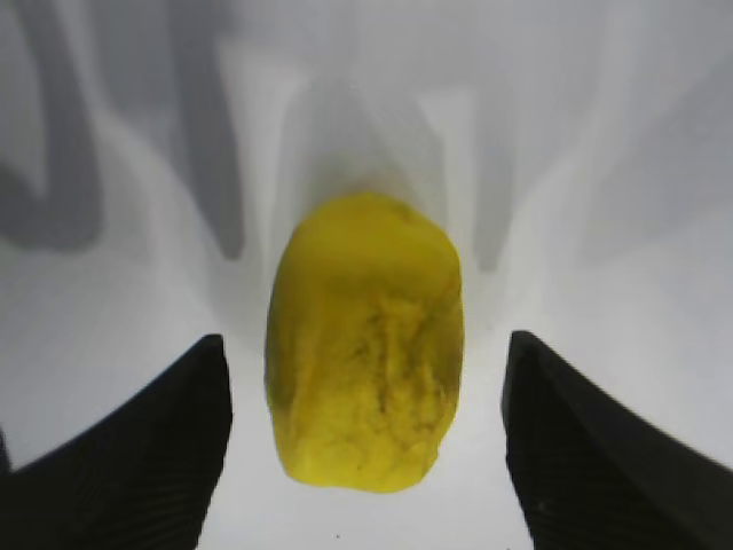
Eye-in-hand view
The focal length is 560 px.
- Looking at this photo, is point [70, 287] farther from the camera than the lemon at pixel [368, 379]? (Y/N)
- Y
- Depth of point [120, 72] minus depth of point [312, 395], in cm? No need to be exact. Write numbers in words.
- two centimetres
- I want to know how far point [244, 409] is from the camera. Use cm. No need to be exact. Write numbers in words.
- seventeen centimetres
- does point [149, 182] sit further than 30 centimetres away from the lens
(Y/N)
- N
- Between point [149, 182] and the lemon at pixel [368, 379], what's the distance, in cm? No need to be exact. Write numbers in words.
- eight centimetres
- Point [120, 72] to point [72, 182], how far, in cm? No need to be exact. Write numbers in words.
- three centimetres
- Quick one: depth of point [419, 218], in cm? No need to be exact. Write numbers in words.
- thirteen centimetres
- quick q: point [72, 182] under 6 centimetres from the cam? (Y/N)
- N
